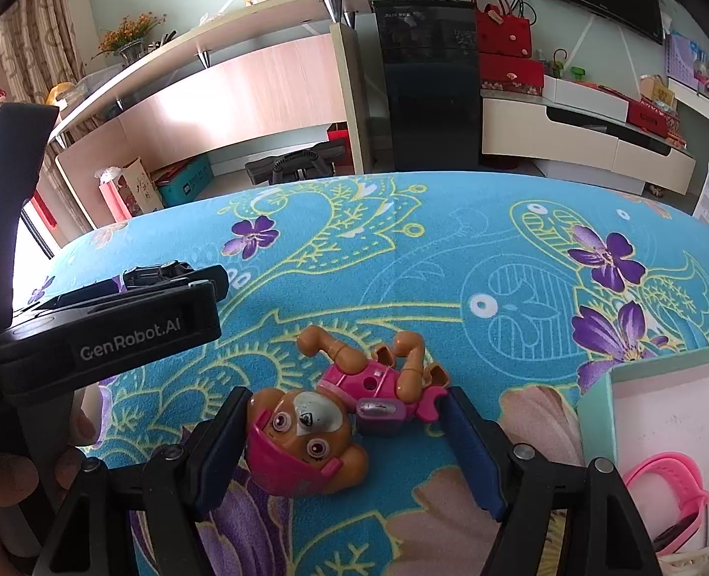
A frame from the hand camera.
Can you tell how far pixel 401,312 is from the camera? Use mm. 147 mm.
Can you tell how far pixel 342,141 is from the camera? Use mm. 1135 mm.
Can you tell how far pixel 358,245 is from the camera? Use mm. 182 mm.
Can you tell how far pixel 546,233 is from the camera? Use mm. 169 mm.
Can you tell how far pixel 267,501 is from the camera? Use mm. 96 mm.
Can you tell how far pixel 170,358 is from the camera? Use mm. 146 mm.
